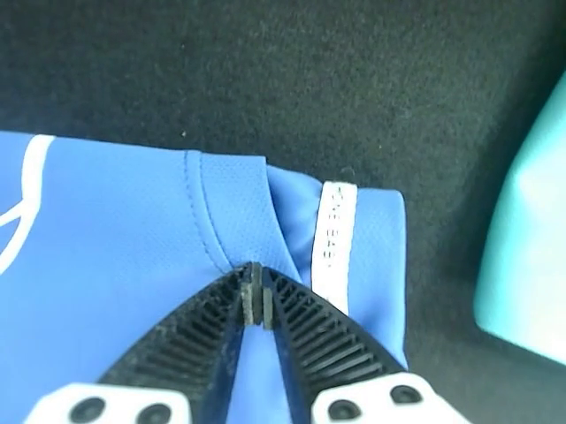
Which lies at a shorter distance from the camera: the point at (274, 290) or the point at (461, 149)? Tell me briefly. The point at (274, 290) is closest.
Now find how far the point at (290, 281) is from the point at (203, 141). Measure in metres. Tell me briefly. Around 0.06 m, point to point.
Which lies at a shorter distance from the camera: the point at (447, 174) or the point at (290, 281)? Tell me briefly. It's the point at (290, 281).
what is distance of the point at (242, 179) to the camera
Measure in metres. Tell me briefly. Depth: 0.13 m.
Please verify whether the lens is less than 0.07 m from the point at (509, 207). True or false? false
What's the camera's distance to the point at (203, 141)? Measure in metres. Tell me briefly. Roughly 0.15 m.
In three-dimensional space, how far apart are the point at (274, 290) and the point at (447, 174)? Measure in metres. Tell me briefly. Just about 0.09 m.
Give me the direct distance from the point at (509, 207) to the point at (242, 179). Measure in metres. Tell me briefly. Close to 0.10 m.
